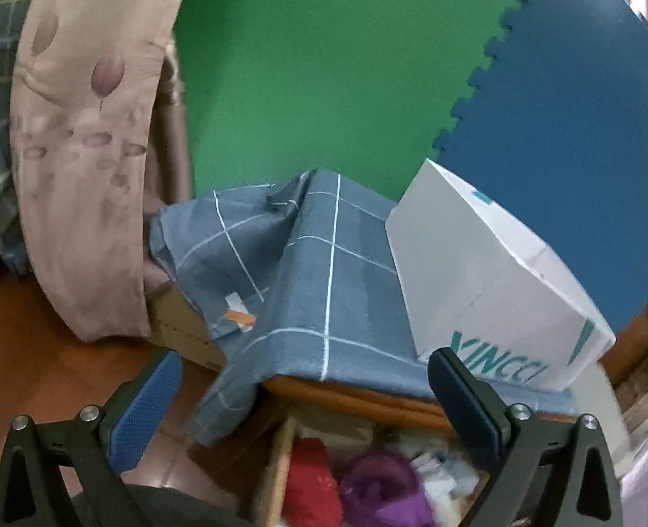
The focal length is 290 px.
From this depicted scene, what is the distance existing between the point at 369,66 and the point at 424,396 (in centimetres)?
51.7

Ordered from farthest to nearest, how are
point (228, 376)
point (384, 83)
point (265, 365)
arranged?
point (384, 83) → point (228, 376) → point (265, 365)

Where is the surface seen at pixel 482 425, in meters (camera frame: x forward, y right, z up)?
(0.066, 0.046, -0.046)

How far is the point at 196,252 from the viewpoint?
0.454 m

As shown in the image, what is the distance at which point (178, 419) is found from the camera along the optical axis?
0.499 m

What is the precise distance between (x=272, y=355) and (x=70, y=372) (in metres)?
0.605

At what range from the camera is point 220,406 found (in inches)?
9.30

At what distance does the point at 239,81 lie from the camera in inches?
18.90

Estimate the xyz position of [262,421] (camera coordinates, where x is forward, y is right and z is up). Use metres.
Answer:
(0.293, -0.068, -0.180)

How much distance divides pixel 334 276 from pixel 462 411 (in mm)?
193

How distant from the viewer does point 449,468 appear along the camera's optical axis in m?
0.332

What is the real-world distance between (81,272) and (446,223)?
578 mm

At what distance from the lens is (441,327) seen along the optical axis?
0.212 metres

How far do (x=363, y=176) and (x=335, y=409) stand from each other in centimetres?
46.6

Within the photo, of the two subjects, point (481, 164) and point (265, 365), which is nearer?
point (265, 365)

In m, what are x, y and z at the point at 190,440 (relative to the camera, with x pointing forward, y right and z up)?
(0.477, -0.269, -0.366)

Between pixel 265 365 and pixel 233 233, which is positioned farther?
pixel 233 233

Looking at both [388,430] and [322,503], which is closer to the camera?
[322,503]

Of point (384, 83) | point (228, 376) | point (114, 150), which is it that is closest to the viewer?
point (228, 376)

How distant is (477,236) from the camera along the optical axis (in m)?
0.206

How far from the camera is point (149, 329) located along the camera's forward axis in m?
0.524

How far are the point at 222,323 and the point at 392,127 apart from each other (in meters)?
0.475

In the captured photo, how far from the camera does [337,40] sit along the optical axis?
1.377 ft
